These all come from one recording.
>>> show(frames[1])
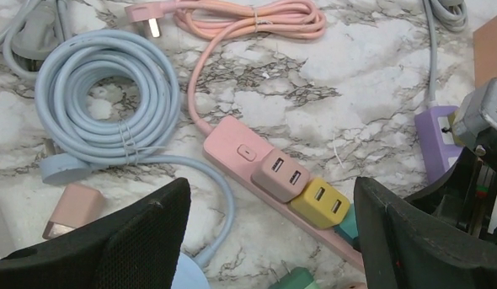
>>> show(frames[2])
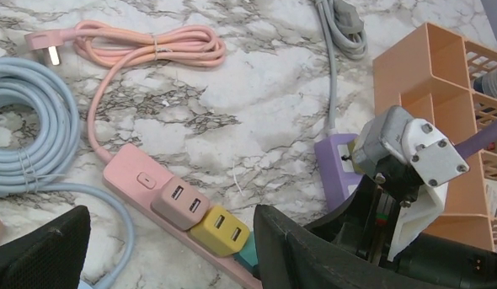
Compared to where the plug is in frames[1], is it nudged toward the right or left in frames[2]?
left

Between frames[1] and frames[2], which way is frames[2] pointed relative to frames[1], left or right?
right

